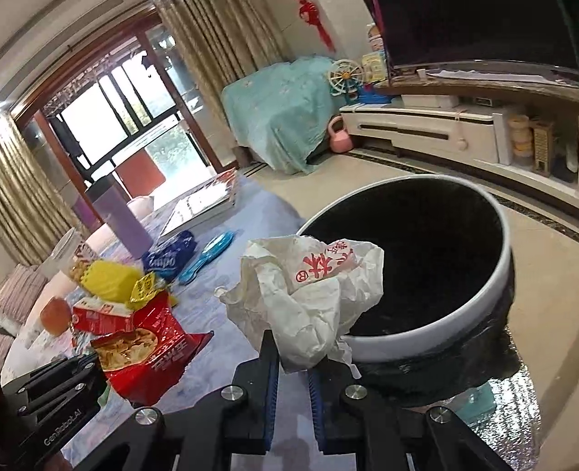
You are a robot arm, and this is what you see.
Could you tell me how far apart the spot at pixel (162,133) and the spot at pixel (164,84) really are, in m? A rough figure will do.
Straight line: 1.31 m.
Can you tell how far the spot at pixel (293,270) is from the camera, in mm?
Around 120 mm.
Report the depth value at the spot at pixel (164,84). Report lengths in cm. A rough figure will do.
I'd say 222 cm.
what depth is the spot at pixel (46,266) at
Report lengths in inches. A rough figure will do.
77 in, roughly.
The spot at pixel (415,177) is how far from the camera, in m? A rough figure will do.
Close to 0.26 m.
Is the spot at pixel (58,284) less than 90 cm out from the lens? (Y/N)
N.
